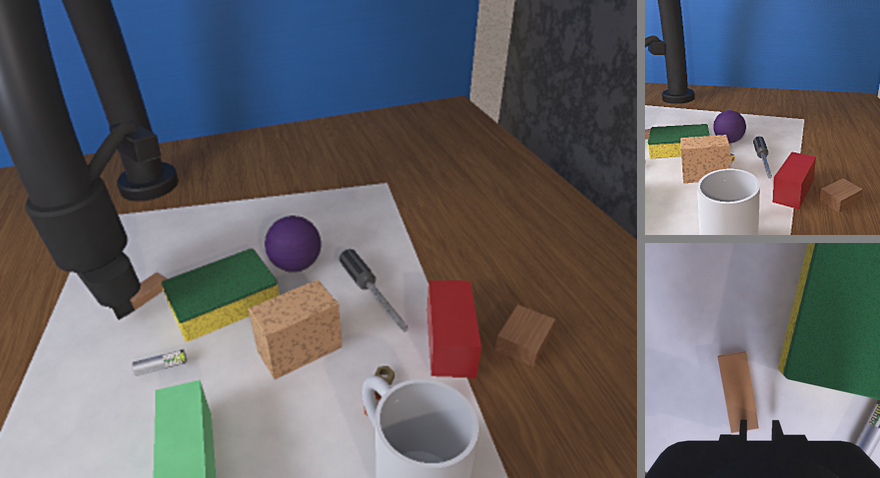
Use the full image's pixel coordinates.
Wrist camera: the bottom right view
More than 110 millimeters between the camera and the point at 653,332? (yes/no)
yes
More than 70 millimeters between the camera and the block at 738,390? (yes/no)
yes
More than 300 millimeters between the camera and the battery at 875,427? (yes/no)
no
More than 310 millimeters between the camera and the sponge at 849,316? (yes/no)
no
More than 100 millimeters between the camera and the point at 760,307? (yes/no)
yes
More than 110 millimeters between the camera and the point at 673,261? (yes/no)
yes
